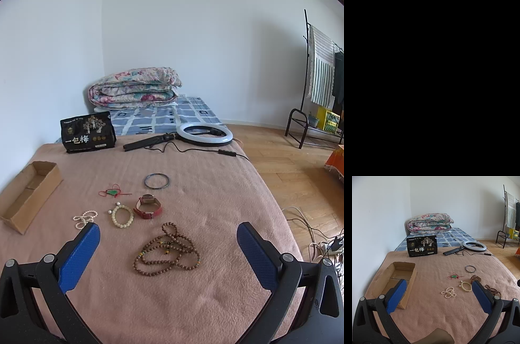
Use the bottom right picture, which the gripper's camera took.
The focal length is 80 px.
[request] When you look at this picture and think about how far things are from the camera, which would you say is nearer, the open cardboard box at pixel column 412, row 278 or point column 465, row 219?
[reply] Closer: the open cardboard box at pixel column 412, row 278
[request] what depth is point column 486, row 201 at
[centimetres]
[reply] I'd say 124.3 centimetres.
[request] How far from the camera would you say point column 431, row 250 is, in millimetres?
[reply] That's 614 millimetres.
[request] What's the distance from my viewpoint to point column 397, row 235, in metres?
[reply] It's roughly 0.858 metres from the lens.
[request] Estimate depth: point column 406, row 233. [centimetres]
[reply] About 119.4 centimetres from the camera.
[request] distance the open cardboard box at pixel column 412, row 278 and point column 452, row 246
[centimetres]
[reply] Best guess: 55.5 centimetres.
